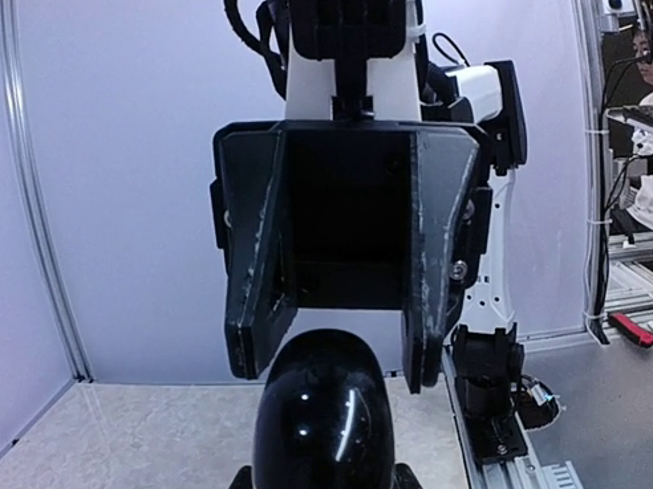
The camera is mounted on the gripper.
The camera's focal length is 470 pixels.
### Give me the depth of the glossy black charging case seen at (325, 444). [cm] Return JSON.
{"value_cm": 6.9}

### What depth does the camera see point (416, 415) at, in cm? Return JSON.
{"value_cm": 63.2}

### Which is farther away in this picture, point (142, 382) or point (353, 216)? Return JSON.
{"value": "point (142, 382)"}

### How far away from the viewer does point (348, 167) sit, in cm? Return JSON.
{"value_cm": 15.0}

